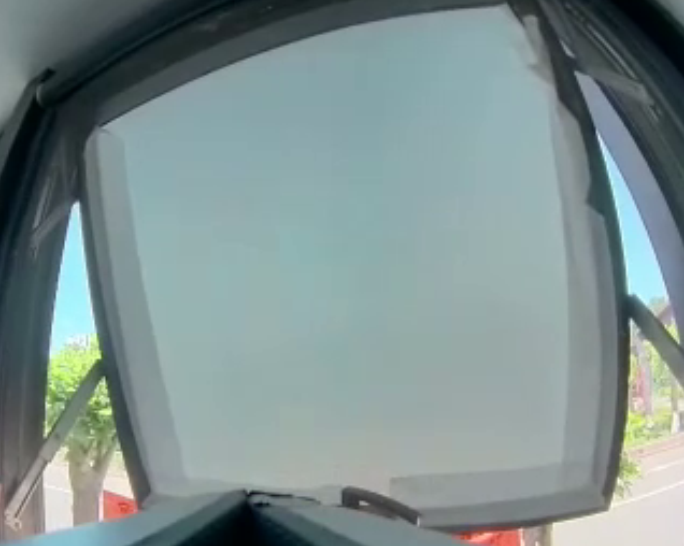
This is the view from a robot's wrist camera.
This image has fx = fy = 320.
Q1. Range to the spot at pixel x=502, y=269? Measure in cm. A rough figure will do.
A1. approximately 44 cm

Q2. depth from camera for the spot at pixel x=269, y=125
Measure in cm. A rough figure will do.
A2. approximately 48 cm

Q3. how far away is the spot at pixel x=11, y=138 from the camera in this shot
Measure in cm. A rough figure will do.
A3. approximately 36 cm

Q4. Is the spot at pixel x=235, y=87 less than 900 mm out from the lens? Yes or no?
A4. yes

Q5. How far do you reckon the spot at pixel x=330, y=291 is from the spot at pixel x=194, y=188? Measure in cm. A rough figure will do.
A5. approximately 27 cm

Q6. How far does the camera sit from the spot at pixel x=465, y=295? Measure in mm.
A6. approximately 441 mm

